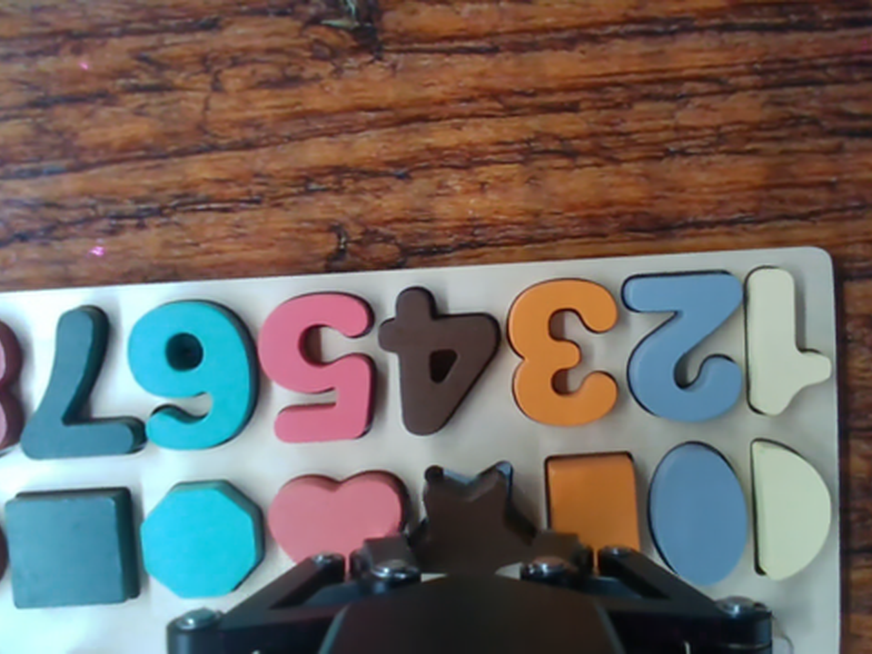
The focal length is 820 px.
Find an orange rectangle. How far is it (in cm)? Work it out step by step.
Position in the image: (593, 500)
Edge pixels: (547, 506), (636, 500)
Apparent size = sqrt((636 - 547)^2 + (506 - 500)^2) = 89 px
Actual size: about 2.7 cm
Depth = focal length * actual size / apparent size = 820 * 2.7 / 89 = 24.9 cm
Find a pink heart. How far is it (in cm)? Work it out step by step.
Position in the image: (338, 518)
Edge pixels: (267, 523), (404, 503)
Apparent size = sqrt((404 - 267)^2 + (523 - 503)^2) = 138 px
Actual size: about 4.2 cm
Depth = focal length * actual size / apparent size = 820 * 4.2 / 138 = 25.0 cm
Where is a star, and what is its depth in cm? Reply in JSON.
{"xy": [473, 505], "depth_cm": 21.9}
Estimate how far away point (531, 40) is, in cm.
26.1
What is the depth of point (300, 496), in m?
0.248
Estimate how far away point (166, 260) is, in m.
0.263
